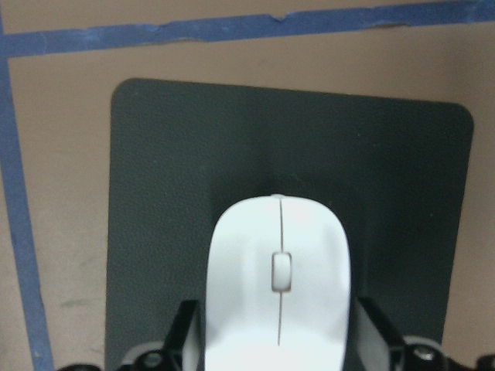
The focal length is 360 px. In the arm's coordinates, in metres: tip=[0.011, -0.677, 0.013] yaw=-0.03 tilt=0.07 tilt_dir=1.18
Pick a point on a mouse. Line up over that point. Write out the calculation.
Mouse: pixel (279, 273)
Going straight down, the gripper lands at: (275, 314)
Gap right in the image: about -0.001 m
Gap up in the image: about 0.025 m
Image right, in the arm's axes = (cos(yaw), sin(yaw)) = (cos(-0.03), sin(-0.03)) = (1.000, -0.030)
Image up, in the arm's axes = (-sin(yaw), cos(yaw)) = (0.030, 1.000)
Move = gap right * image right + gap up * image up = -0.001 * (1.000, -0.030) + 0.025 * (0.030, 1.000) = (0.000, 0.025) m
Goal = tip + move = (0.011, -0.677) + (0.000, 0.025) = (0.011, -0.652) m
Length of the move = sqrt(0.000^2 + 0.025^2) = 0.025 m
Lined up before moving (within 0.02 m)? 0.025 >= 0.02, so no
